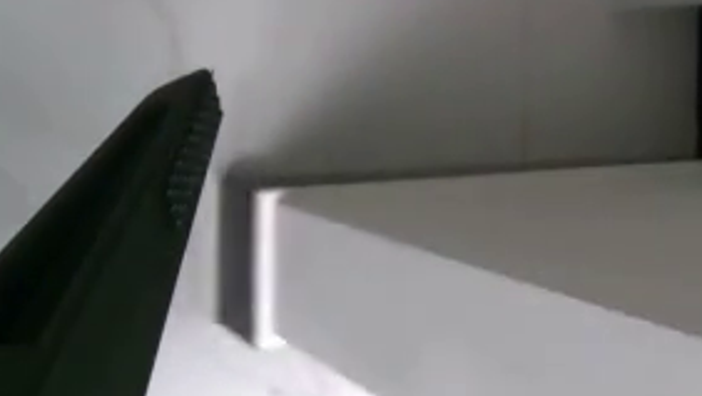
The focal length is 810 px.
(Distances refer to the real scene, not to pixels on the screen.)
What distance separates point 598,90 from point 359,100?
390 millimetres

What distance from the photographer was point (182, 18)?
0.78 meters

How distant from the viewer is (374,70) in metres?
0.90

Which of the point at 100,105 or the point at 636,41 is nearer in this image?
the point at 100,105

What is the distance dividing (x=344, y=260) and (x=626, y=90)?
65.6cm

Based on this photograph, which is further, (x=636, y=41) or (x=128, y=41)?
(x=636, y=41)

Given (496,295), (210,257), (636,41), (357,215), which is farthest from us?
(636,41)

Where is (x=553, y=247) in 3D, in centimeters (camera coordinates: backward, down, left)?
(-56.8, 3.5, -14.5)

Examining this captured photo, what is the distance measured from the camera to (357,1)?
87.3 cm

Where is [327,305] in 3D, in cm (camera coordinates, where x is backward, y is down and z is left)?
(-67.4, 8.5, 1.7)

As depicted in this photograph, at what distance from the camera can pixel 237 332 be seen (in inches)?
33.03

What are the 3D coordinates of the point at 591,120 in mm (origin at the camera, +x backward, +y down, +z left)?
(-1089, -108, -336)

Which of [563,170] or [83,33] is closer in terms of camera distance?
[83,33]

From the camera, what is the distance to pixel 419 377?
1.888ft

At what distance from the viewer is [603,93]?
1094 mm

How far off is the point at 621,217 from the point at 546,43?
413 millimetres

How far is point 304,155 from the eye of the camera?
0.87 metres

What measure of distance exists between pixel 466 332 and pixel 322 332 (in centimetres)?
18.6

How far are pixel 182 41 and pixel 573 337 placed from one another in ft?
1.63

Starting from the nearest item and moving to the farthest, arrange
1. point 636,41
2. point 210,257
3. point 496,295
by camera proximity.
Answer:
1. point 496,295
2. point 210,257
3. point 636,41

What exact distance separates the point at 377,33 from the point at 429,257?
40.8 cm

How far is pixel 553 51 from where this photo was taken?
1.03 m

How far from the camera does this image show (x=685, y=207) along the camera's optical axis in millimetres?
738
